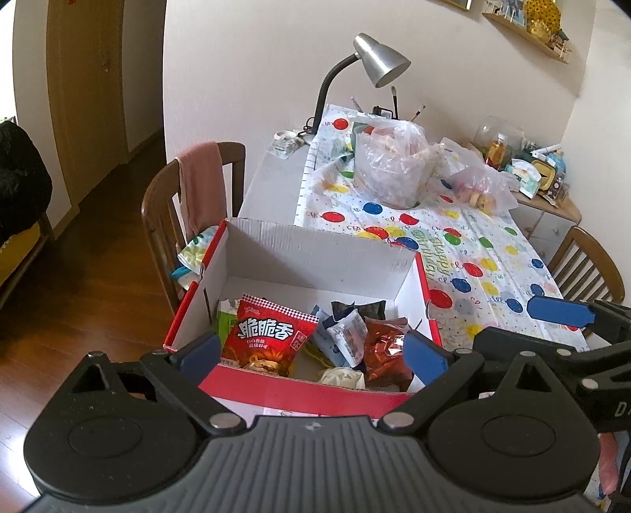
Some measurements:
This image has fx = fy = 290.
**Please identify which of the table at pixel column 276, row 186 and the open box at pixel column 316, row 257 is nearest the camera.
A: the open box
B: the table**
A

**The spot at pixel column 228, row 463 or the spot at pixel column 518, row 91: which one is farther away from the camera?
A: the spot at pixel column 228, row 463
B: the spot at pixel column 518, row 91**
B

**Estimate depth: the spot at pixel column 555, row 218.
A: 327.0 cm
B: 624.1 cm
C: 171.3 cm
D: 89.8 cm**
D

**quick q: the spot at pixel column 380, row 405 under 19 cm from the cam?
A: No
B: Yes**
A

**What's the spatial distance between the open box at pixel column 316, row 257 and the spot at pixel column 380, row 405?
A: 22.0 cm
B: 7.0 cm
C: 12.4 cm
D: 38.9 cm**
A

